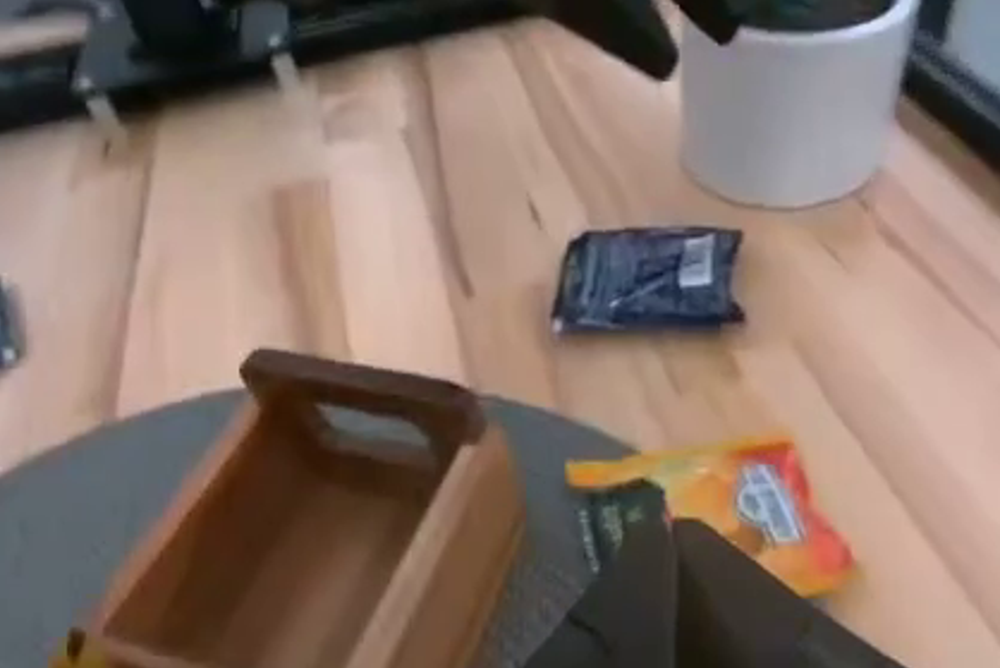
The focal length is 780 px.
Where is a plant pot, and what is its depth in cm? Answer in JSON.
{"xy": [785, 92], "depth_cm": 30.4}
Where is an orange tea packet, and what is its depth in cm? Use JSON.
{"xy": [733, 484], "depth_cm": 24.2}
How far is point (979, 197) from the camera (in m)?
0.337
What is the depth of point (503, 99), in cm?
43.0
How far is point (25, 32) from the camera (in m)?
0.553
